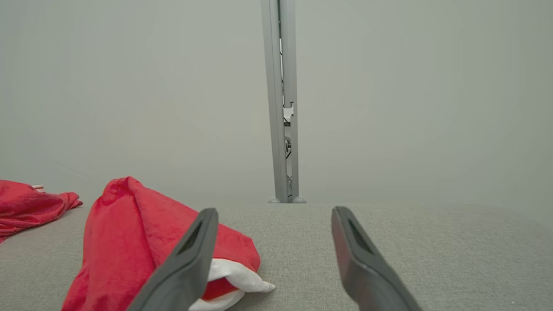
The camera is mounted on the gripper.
Query: For this image, determine the depth of the red garment at (134, 247). Answer in a sentence.
Result: From the viewpoint of this photo, the red garment at (134, 247) is 23.2 centimeters away.
Query: For this image, determine the depth of the surface at (164, 58). Answer in a sentence.
Result: From the viewpoint of this photo, the surface at (164, 58) is 72.4 centimeters away.
Query: For this image, determine the depth of the surface at (412, 7). Answer in a sentence.
Result: From the viewpoint of this photo, the surface at (412, 7) is 64.0 centimeters away.
Query: For this image, determine the depth of the surface at (308, 7). Answer in a sentence.
Result: From the viewpoint of this photo, the surface at (308, 7) is 66.6 centimeters away.
Query: For this image, determine the depth of the surface at (345, 164). Answer in a sentence.
Result: From the viewpoint of this photo, the surface at (345, 164) is 76.1 centimeters away.
Query: For this image, determine the depth of the surface at (356, 142). Answer in a sentence.
Result: From the viewpoint of this photo, the surface at (356, 142) is 74.1 centimeters away.
Query: Given the surface at (541, 299) and the surface at (519, 145), return the one closer to the camera. Answer in a sentence.
Result: Looking at the surface at (541, 299) and the surface at (519, 145), what sits nearer the lens is the surface at (541, 299).
